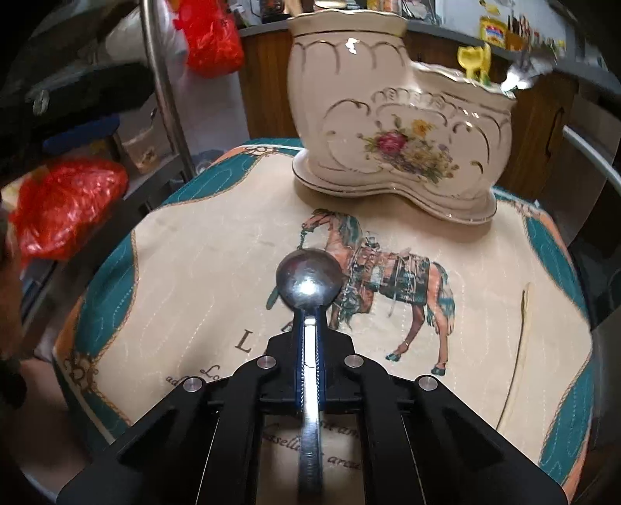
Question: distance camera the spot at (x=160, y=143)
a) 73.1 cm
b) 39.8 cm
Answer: b)

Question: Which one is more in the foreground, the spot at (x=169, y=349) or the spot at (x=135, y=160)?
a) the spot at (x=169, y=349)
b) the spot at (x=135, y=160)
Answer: a)

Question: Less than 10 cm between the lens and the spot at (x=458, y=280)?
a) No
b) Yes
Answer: a)

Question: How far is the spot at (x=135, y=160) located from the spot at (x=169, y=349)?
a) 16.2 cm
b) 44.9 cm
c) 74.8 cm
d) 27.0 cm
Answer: b)

